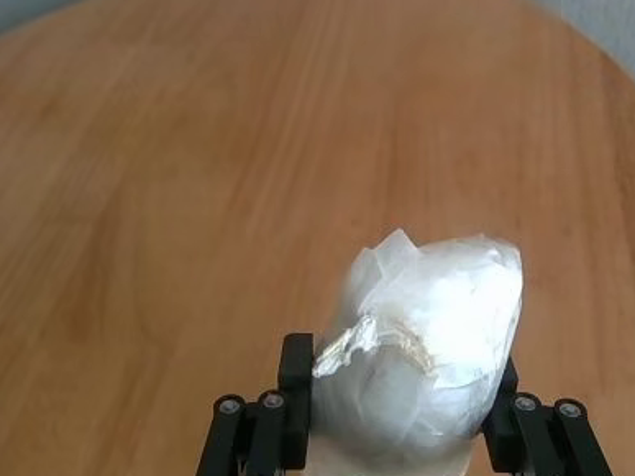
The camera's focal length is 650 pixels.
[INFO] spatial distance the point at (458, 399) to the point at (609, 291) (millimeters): 154
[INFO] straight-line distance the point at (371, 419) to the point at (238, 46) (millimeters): 354
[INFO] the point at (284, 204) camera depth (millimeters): 339
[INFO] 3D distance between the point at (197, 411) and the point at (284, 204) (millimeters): 113
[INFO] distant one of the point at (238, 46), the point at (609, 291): point at (238, 46)
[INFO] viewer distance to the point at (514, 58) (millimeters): 366
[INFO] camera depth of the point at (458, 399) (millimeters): 138
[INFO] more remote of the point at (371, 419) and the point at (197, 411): point at (197, 411)
